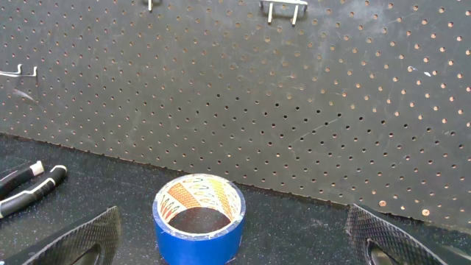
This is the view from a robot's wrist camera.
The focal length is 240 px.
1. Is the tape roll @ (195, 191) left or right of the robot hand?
The tape roll @ (195, 191)? left.
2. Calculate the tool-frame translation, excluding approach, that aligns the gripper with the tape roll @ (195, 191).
It's 48mm left and 116mm down in the gripper's frame.
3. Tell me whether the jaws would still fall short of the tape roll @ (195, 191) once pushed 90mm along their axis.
yes
